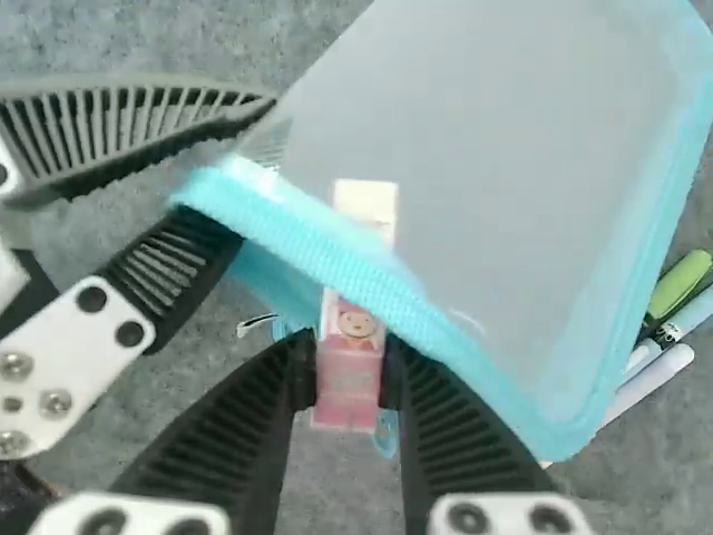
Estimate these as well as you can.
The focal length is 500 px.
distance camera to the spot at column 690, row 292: 26 centimeters
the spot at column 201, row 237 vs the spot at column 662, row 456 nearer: the spot at column 201, row 237
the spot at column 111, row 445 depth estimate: 26 centimeters
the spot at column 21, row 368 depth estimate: 9 centimeters
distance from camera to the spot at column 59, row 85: 11 centimeters
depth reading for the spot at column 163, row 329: 12 centimeters
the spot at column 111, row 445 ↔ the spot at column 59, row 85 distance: 21 centimeters
